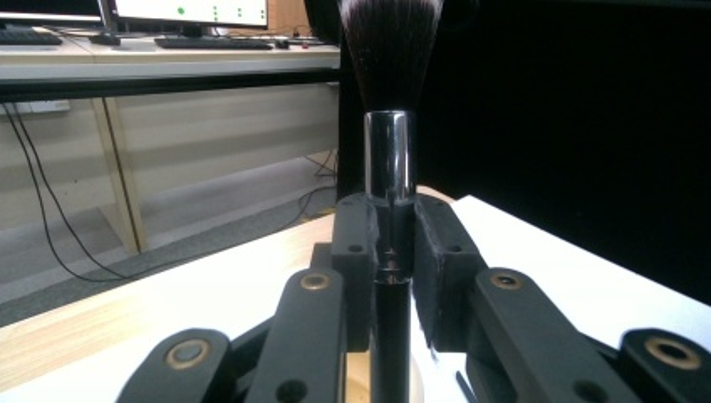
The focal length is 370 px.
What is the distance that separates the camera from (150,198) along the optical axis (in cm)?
159.0

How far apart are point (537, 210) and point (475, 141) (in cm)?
31.7

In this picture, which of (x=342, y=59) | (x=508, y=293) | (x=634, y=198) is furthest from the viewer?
(x=342, y=59)

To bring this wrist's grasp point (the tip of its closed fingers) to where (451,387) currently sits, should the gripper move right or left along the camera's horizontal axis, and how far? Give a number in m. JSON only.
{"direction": "right", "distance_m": 0.067}

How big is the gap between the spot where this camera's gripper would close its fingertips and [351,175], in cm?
140.6

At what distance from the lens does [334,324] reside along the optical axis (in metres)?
0.059

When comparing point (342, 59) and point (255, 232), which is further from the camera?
point (255, 232)

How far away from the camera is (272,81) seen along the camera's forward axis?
1.077 metres

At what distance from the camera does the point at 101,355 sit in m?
0.287

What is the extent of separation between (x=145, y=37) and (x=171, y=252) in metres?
0.856

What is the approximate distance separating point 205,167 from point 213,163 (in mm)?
36

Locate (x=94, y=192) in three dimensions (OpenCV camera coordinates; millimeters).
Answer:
(-871, -31, 1201)

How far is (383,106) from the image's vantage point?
0.077 m

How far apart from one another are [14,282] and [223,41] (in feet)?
3.736

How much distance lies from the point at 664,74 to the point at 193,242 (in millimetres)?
1650

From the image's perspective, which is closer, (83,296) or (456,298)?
(456,298)

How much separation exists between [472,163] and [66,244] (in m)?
1.459

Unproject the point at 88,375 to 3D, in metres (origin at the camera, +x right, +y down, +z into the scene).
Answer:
(-0.201, 0.130, 0.271)

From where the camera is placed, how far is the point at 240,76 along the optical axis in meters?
1.003

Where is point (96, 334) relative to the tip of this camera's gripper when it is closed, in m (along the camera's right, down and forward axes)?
(-0.245, 0.113, 0.213)

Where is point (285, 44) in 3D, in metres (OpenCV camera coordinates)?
(-0.313, -0.699, 1.615)

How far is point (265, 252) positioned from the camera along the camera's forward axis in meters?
0.454

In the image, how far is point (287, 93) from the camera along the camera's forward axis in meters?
1.591

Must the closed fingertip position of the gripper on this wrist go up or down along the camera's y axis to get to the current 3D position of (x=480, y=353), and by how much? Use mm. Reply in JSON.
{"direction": "down", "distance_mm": 22}

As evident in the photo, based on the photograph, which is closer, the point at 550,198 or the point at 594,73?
the point at 594,73

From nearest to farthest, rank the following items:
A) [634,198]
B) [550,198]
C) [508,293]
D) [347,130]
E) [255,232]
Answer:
[508,293]
[634,198]
[550,198]
[347,130]
[255,232]

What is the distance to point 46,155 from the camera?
1.066m
